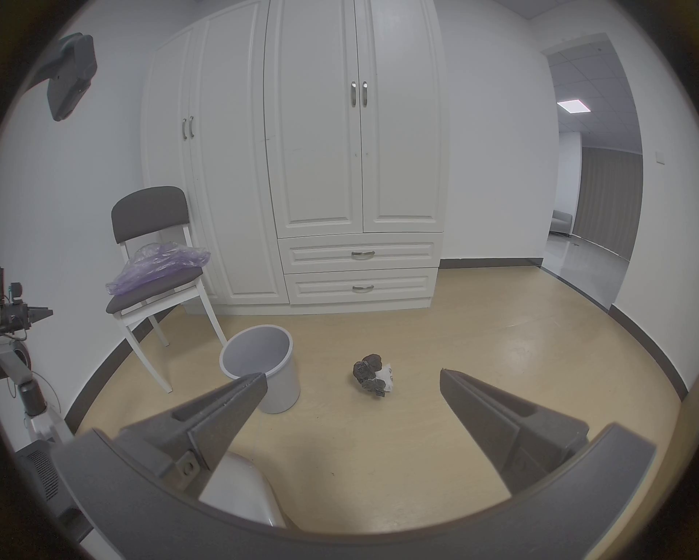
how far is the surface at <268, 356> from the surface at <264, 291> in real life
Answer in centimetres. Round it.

42 centimeters

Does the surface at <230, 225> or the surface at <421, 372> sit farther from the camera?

the surface at <230, 225>

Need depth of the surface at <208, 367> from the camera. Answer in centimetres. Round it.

68 centimeters

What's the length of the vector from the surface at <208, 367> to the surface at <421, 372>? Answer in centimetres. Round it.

92 centimeters

